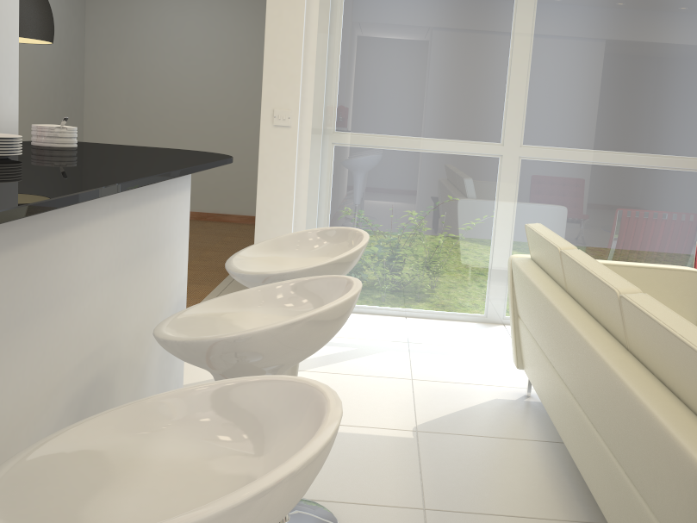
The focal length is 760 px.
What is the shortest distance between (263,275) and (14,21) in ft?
4.00

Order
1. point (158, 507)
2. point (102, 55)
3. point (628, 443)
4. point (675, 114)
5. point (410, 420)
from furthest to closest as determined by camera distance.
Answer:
point (102, 55), point (675, 114), point (410, 420), point (628, 443), point (158, 507)

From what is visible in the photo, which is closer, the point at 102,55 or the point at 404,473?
the point at 404,473

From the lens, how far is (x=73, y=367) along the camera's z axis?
63.3 inches

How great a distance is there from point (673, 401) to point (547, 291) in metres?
1.22

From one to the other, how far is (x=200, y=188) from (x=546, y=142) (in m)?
5.34

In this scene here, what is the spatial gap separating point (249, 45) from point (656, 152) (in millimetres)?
5472

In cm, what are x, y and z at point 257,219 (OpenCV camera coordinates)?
(-63, -29, 524)

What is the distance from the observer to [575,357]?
2.56 metres

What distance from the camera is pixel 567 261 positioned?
115 inches

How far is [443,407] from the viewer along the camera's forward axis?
12.3 feet

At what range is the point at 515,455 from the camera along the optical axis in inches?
129

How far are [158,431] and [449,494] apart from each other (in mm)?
1995

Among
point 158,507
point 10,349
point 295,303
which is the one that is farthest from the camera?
point 295,303

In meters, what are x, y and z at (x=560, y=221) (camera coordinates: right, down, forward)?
(1.48, -0.28, 5.30)

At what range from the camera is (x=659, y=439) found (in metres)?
1.76

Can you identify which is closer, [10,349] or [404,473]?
[10,349]

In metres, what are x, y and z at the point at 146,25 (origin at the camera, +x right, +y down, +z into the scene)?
(-2.44, -2.85, 9.14)

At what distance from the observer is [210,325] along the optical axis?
171 cm

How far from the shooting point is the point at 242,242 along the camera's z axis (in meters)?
8.13

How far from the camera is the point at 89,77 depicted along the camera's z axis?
9293mm

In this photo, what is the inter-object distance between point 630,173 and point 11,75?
408 cm

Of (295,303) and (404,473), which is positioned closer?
(295,303)
